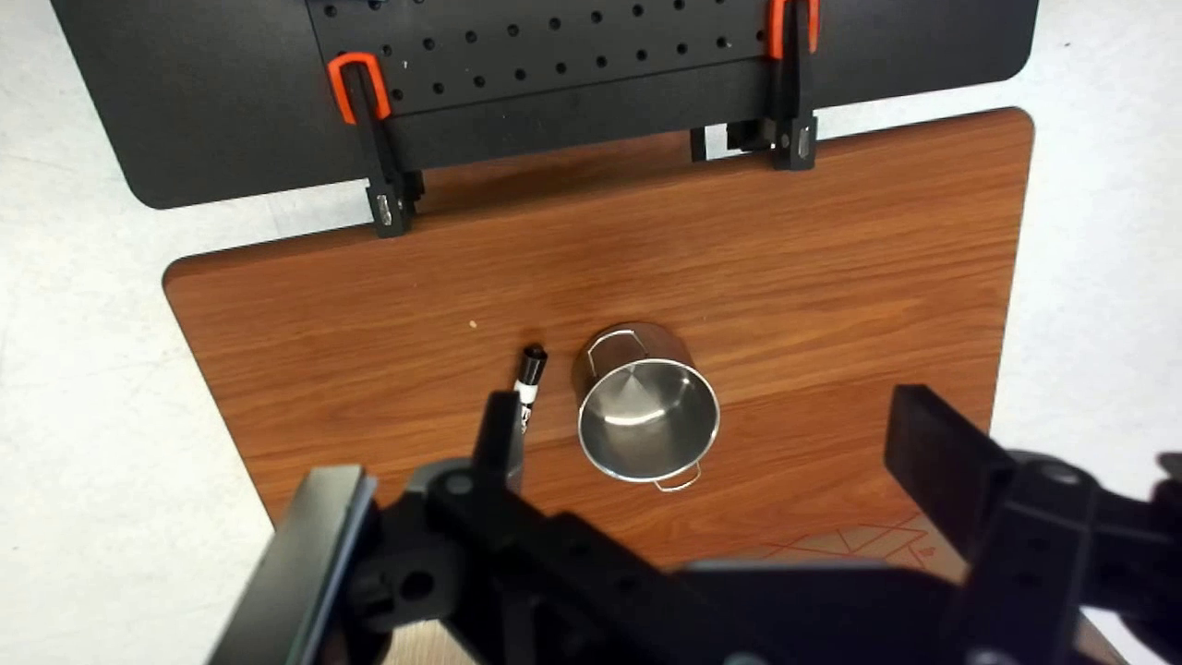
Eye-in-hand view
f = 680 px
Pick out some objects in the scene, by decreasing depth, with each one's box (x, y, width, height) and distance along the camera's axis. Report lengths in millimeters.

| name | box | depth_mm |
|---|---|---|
| stainless steel pot | [573, 322, 147, 169] | 514 |
| orange black clamp | [768, 0, 52, 170] | 440 |
| black pegboard | [308, 0, 459, 115] | 408 |
| black pegboard | [52, 0, 985, 208] | 407 |
| orange black clamp | [327, 52, 96, 185] | 398 |

